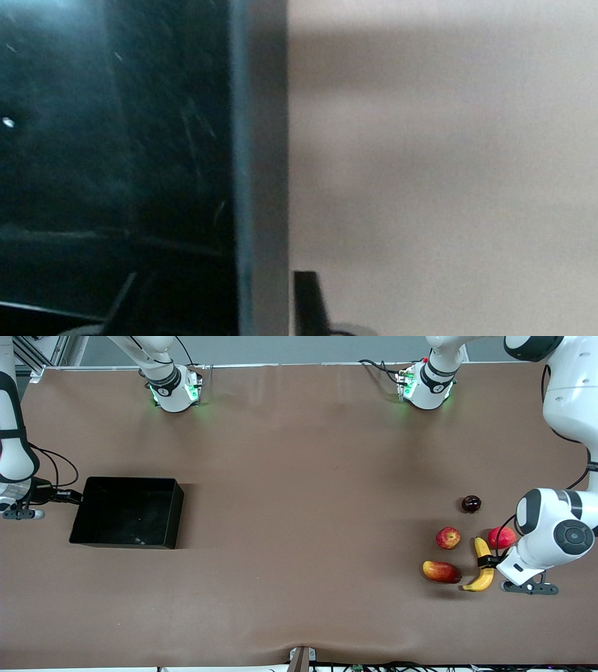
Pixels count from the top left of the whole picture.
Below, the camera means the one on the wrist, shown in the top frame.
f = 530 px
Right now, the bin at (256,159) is 0.044 meters from the gripper tips.
